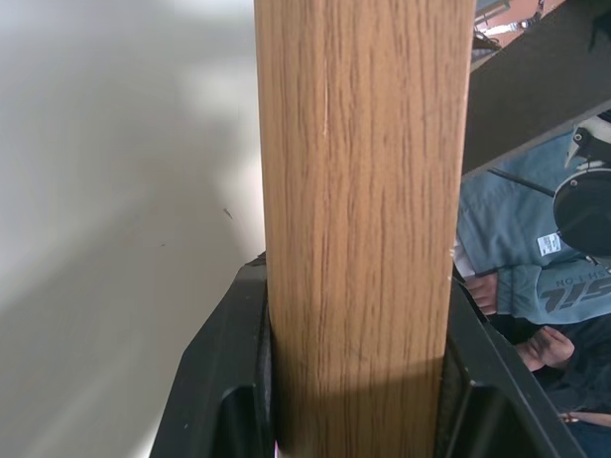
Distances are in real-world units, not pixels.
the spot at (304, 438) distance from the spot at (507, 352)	35 mm
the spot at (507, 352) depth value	61 mm
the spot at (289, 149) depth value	57 mm
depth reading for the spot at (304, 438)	63 mm
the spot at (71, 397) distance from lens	97 mm
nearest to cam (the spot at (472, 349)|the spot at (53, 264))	the spot at (472, 349)
